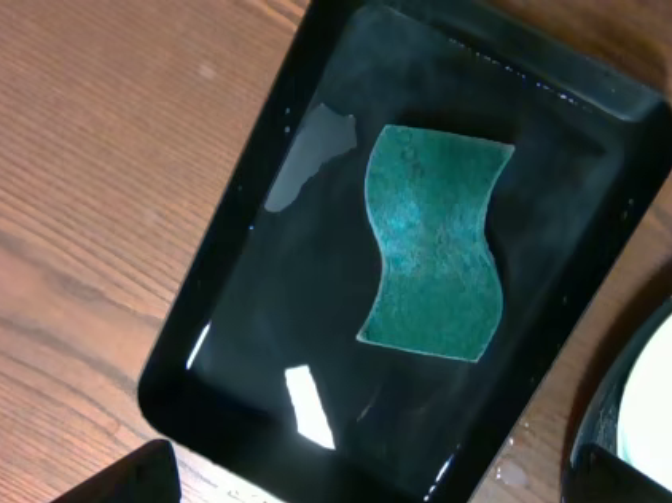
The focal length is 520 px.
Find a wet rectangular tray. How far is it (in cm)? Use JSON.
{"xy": [360, 427], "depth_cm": 31.1}
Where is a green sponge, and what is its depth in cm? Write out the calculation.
Location: (435, 169)
Endpoints: (426, 354), (441, 132)
Size in the image = sqrt((441 - 426)**2 + (354 - 132)**2) = 223 px
Physical size ~ 12.2 cm
Distance from the camera = focal length * physical size / size in the image = 520 * 12.2 / 223 = 28.4 cm
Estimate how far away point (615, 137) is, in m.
0.274
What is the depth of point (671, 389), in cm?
28.5
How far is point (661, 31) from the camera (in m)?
0.267
